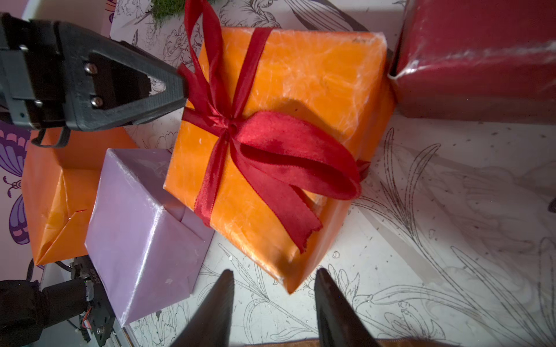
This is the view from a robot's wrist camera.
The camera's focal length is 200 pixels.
### Looking at this frame, should the TCP go left to align with the smooth lilac box at (147,241)?
Options: Yes | No
Yes

### In order to align with the orange gift box at (60,171), should the arm translate left or right?
Options: right | left
left

### In this image, is the dark red box at (473,68) less than 27 centimetres from the tips of the fingers?
Options: Yes | No
Yes

### Given the gripper's current pointing direction, how far ahead of the fingertips is the smooth lilac box at (147,241)?
Options: 7 centimetres | 4 centimetres | 12 centimetres | 21 centimetres
7 centimetres

### In the wrist camera image, what side-to-side and up-down translation aligns the tool tip with the tied red ribbon bow at (288,158)?
Options: right 1 centimetre / down 5 centimetres | right 1 centimetre / up 5 centimetres
right 1 centimetre / up 5 centimetres

### Ignoring left-right and up-down, how far ahead of the fingers along the gripper's axis is the tied red ribbon bow at (288,158)? No need to be exact.
3 centimetres

### how much further forward from the jaw tips to the orange gift box at (60,171)
Options: 9 centimetres | 13 centimetres | 21 centimetres | 32 centimetres
13 centimetres

